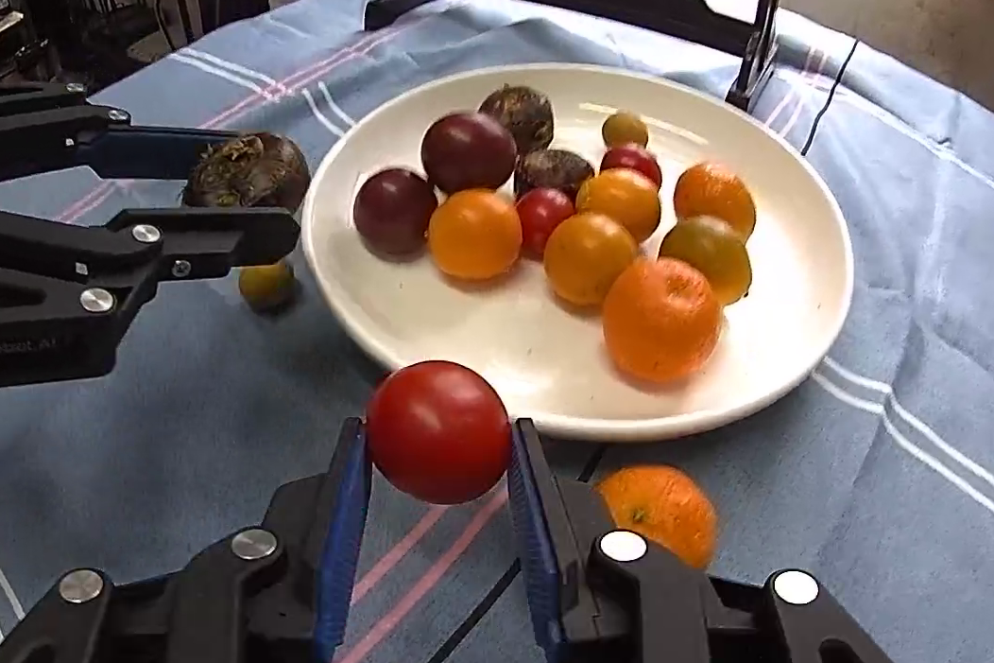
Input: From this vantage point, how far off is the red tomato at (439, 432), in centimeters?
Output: 11.0 centimeters
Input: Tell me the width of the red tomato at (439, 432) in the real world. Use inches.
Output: 1.2 inches
